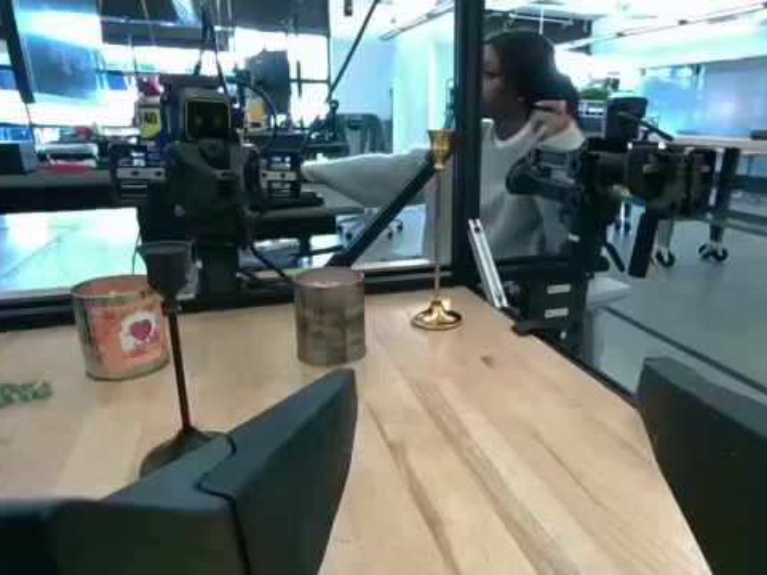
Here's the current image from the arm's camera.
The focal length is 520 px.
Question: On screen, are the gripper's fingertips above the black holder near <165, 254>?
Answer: no

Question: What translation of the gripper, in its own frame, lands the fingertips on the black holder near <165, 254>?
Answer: left: 19.1 centimetres, down: 3.4 centimetres, forward: 22.2 centimetres

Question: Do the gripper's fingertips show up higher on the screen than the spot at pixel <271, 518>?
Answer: yes

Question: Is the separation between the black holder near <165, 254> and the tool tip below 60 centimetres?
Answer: yes

